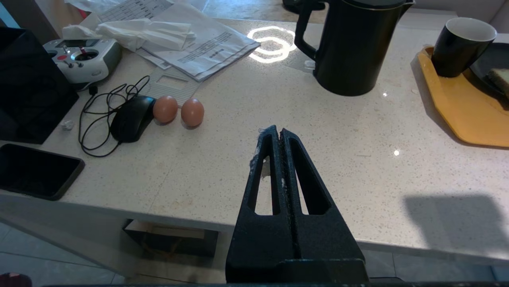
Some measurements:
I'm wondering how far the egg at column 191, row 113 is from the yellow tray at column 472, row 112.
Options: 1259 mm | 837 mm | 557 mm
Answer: 557 mm
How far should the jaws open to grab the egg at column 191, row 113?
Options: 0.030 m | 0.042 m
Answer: 0.042 m
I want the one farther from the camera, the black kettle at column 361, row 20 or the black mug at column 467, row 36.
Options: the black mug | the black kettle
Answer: the black mug
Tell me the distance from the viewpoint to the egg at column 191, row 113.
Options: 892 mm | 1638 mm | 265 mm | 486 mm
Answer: 486 mm
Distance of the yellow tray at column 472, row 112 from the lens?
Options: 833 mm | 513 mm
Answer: 513 mm
